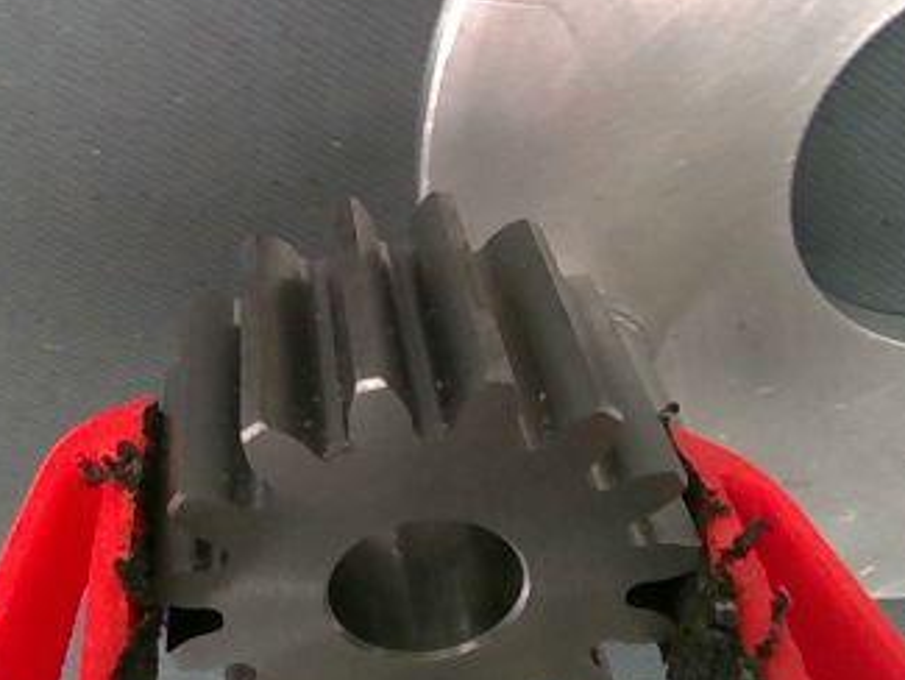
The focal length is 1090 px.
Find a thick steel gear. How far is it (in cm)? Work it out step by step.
Position in the image: (424, 469)
Edges: (165, 519), (664, 428)
Size in pixels = √((664 − 165)² + (519 − 428)²) = 507 px
True size ≈ 3.7 cm
Depth = focal length × true size / size in pixels = 1090 × 3.7 / 507 = 8.0 cm
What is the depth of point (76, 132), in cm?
13.3
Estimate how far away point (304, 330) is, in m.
0.09
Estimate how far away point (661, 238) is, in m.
0.13
